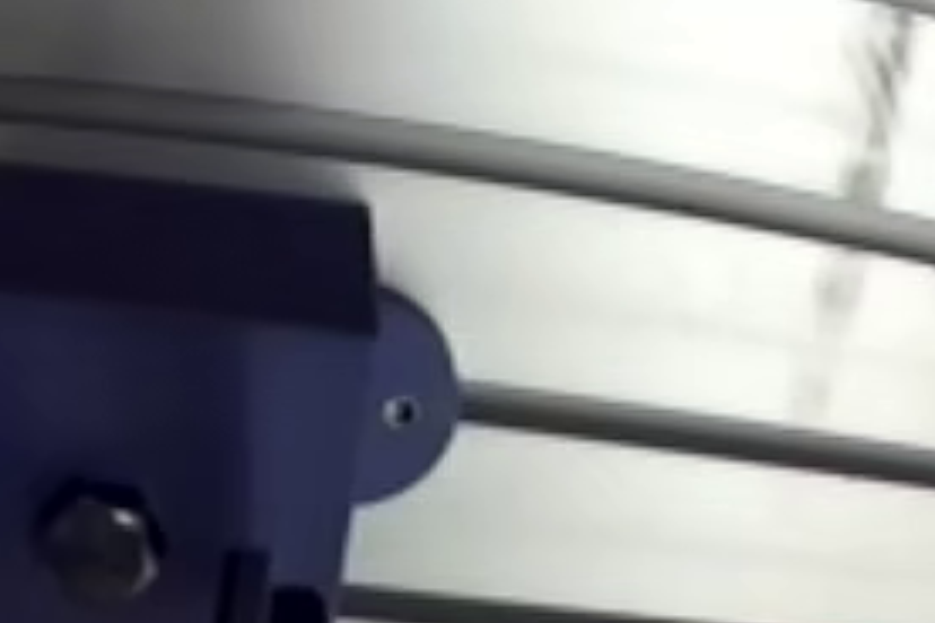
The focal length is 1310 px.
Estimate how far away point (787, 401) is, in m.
0.258
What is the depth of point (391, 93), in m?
0.231
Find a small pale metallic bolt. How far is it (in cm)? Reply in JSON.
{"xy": [99, 536], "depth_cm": 18.7}
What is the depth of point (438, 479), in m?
0.268
